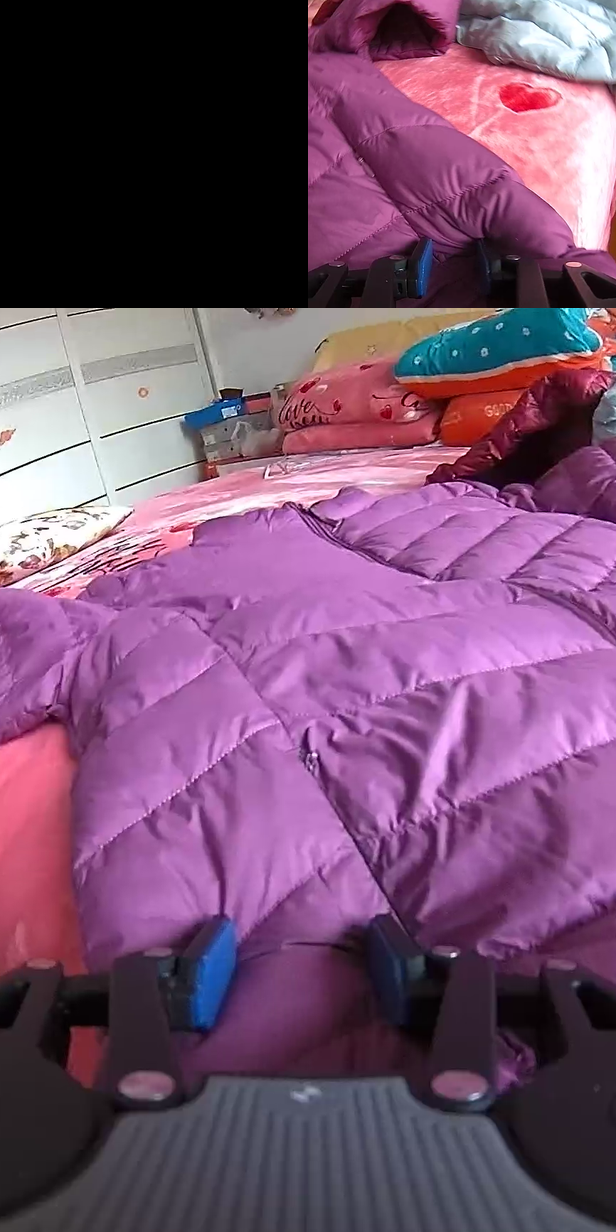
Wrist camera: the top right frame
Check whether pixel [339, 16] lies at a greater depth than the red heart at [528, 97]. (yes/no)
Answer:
yes
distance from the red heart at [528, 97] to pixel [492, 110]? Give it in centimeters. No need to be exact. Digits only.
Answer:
4
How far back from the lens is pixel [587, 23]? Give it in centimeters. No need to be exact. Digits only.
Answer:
31
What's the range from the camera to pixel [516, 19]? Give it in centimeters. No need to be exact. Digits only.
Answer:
33
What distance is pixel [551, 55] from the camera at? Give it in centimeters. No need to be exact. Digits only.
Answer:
28
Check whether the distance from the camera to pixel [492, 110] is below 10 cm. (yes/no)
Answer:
no
